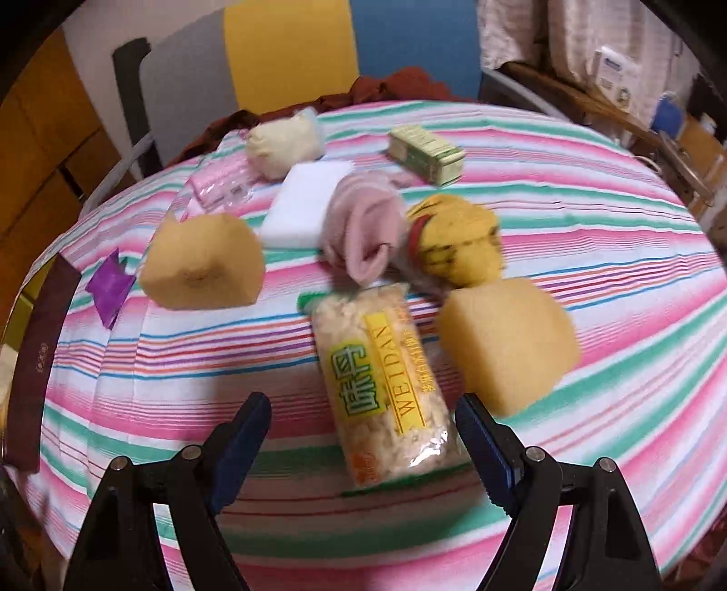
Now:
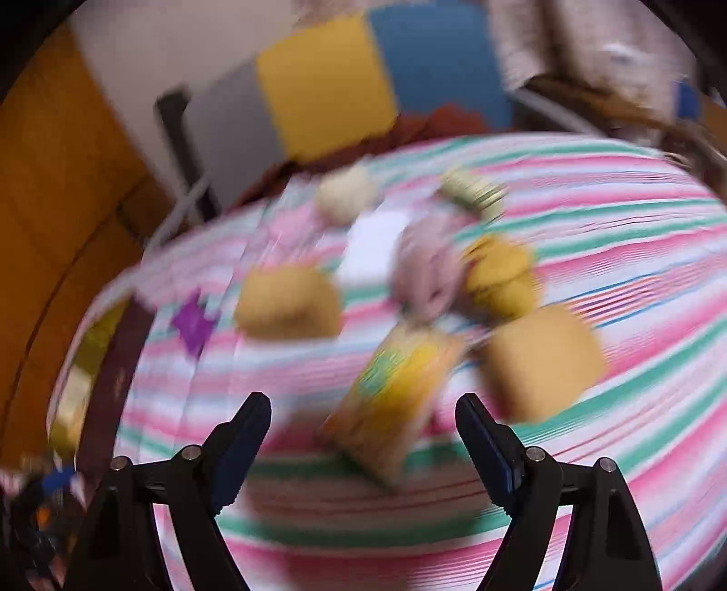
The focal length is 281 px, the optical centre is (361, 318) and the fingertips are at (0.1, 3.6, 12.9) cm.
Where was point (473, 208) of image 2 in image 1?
[426, 167]
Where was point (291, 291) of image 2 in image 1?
[205, 241]
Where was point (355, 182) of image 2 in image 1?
[295, 128]
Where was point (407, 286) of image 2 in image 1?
[340, 241]
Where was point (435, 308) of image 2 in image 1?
[372, 269]
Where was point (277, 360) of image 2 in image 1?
[188, 326]
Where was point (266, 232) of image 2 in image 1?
[193, 181]
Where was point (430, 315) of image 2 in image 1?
[365, 277]
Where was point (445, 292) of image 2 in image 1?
[385, 251]
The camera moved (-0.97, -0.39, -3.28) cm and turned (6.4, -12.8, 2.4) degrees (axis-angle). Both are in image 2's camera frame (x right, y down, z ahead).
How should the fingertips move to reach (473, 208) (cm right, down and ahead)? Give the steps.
Match in image 1: (426, 167)
Lens distortion: too large to triangulate
Estimated depth ≈ 23.7 cm
Right of the camera ≈ 10.6 cm
Down from the camera ≈ -10.5 cm
From the fingertips = (right, down, depth) − fingertips = (10.6, -10.5, 23.7) − (0.1, 3.6, 12.9) = (10.5, -14.1, 10.8) cm
Between the fingers? no
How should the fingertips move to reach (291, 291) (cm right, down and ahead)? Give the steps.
Match in image 1: (205, 241)
Lens distortion: too large to triangulate
Estimated depth ≈ 18.3 cm
Right of the camera = (x − centre x) × depth / focal length = (291 − 361) × 18.3 / 281 = -4.6 cm
Down from the camera = (y − centre y) × depth / focal length = (291 − 318) × 18.3 / 281 = -1.8 cm
From the fingertips = (right, down, depth) − fingertips = (-4.6, -1.8, 18.3) − (0.1, 3.6, 12.9) = (-4.7, -5.4, 5.4) cm
Between the fingers? no
